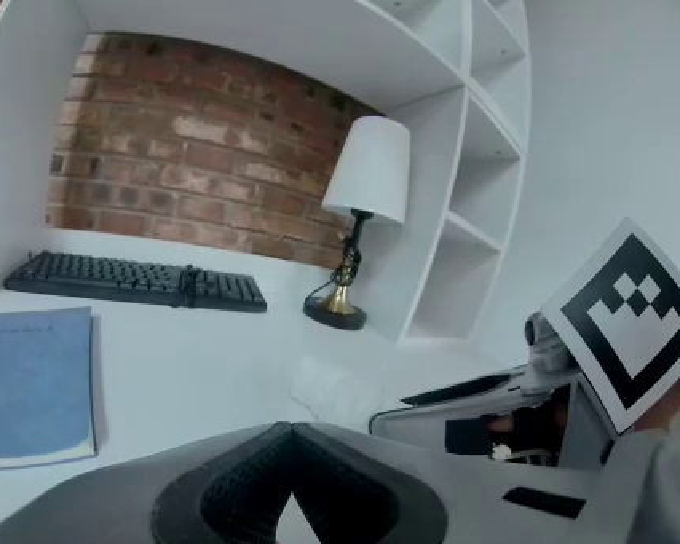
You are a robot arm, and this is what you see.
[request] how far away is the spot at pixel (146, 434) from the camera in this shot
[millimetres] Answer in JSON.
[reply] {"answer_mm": 105}
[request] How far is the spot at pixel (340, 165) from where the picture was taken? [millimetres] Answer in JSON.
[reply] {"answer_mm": 424}
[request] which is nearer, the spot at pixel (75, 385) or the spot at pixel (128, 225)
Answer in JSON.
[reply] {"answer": "spot at pixel (75, 385)"}
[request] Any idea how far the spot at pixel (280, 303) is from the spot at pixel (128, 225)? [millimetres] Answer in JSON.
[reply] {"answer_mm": 379}
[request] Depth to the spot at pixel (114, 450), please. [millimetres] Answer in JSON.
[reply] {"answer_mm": 82}
